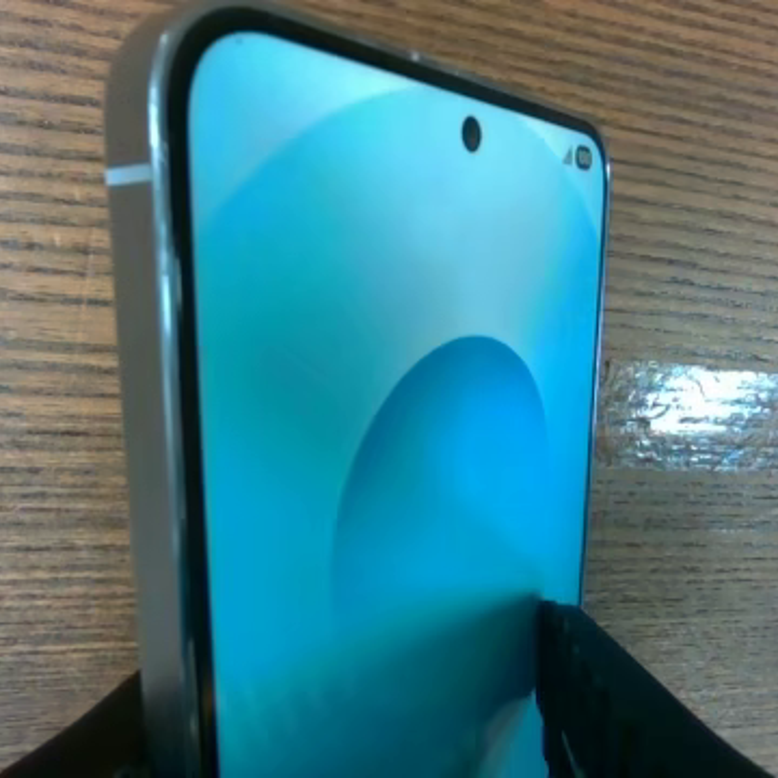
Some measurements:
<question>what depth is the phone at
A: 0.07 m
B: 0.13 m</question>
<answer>A</answer>
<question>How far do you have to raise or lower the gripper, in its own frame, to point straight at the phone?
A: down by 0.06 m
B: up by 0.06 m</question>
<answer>B</answer>
